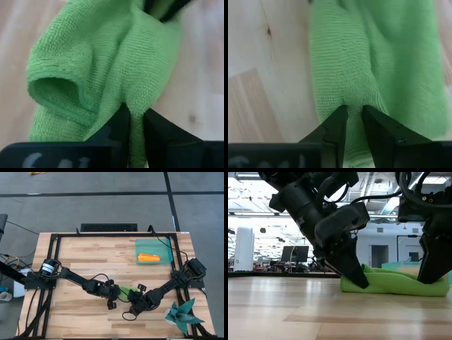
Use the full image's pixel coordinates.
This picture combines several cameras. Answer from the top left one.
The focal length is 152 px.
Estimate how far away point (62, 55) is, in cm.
10.2
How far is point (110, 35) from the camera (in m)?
0.126
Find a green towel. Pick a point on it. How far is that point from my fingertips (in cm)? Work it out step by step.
Where the fingertips would meet: at (133, 112), depth ≈ 11.0 cm
Green towel: at (137, 101), depth ≈ 9.7 cm
Forward = object depth − fingertip depth = 9.7 − 11.0 = -1.3 cm
Right of the fingertips ≈ 0.1 cm
Down from the fingertips ≈ -0.9 cm
Total distance = √(forward² + right² + down²) = √((-1.3)² + 0.1² + (-0.9)²) = 1.6 cm
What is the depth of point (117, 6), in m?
0.129
